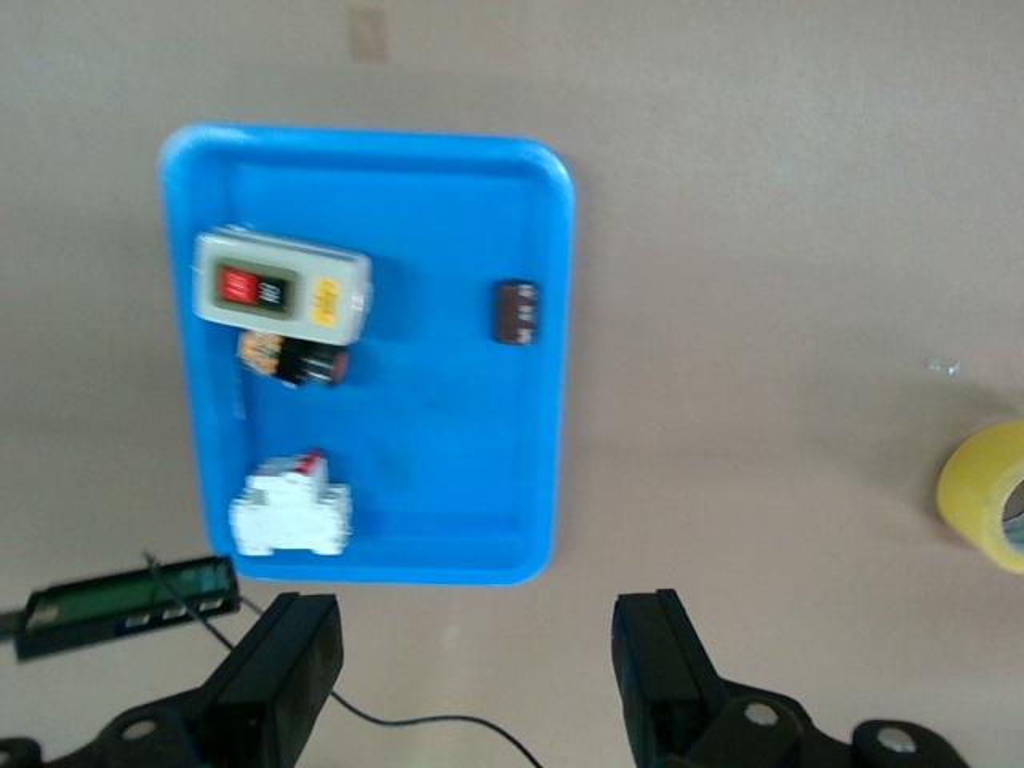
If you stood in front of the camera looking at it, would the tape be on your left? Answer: yes
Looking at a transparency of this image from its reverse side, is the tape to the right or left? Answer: left
